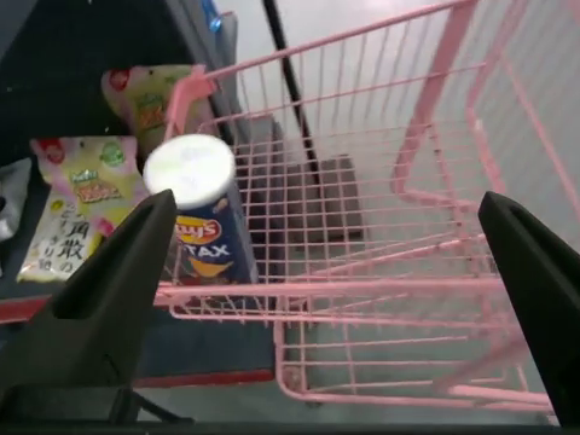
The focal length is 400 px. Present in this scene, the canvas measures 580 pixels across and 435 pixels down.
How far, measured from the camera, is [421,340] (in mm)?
956

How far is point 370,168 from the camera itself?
1.30m

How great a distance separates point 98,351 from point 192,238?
0.28 metres

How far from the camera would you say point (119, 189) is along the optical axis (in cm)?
54.8

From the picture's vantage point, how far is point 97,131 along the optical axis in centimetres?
74.7

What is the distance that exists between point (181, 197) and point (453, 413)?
0.87 meters

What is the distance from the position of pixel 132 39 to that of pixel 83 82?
5.17 inches

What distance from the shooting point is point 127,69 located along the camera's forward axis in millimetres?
634

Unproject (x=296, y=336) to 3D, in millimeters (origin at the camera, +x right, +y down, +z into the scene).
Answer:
(16, 292, 979)

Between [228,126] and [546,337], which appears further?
[228,126]

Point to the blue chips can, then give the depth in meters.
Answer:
(201,224), 0.321 meters

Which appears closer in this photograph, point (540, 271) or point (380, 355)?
point (540, 271)

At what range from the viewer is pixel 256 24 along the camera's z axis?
1.73 meters

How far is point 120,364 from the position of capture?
3.42 inches

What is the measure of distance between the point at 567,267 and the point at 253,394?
3.415ft

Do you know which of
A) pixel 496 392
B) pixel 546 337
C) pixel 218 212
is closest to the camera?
pixel 546 337

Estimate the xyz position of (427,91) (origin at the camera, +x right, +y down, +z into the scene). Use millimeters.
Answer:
(205, -189, 597)

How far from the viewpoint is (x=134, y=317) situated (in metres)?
0.10
